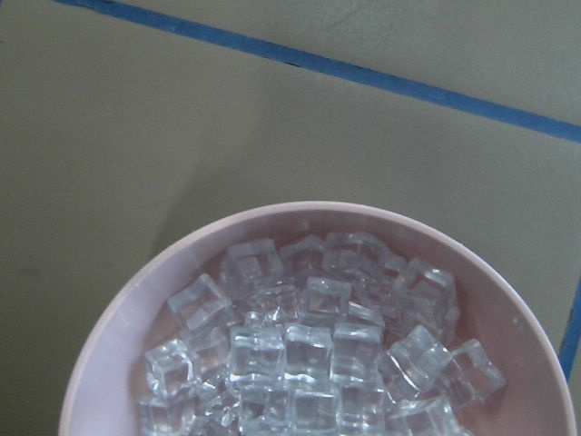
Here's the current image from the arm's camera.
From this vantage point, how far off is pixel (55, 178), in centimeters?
26.4 centimeters, roughly.
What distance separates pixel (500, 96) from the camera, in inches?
Pixel (500, 96) sits about 10.3 inches away.
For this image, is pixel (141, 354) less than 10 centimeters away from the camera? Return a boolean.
False
